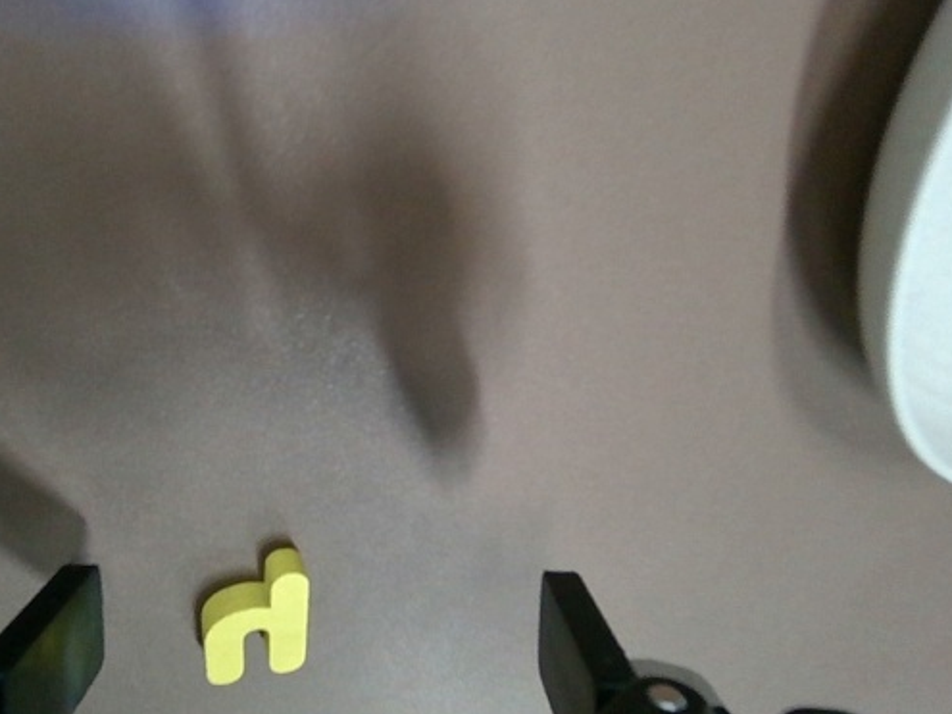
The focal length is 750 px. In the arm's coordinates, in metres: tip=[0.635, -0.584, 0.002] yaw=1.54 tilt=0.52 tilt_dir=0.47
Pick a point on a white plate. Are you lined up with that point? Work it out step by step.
White plate: pixel (926, 280)
Spot straight below the gripper: (313, 571)
Gap right in the picture ≈ 0.146 m
Gap up in the picture ≈ 0.056 m
Picture right, in the arm's axes = (cos(yaw), sin(yaw)) = (cos(1.54), sin(1.54)) = (0.031, 1.000)
Picture up, in the arm's axes = (-sin(yaw), cos(yaw)) = (-1.000, 0.031)
Move = gap right × picture right + gap up × picture up = 0.146 × (0.031, 1.000) + 0.056 × (-1.000, 0.031) = (-0.051, 0.148) m
New position = tip + move = (0.635, -0.584) + (-0.051, 0.148) = (0.584, -0.436) m
Distance to move = √((-0.051)² + 0.148²) = 0.157 m
Lined up (within 0.02 m)? 0.157 ≥ 0.02, so no
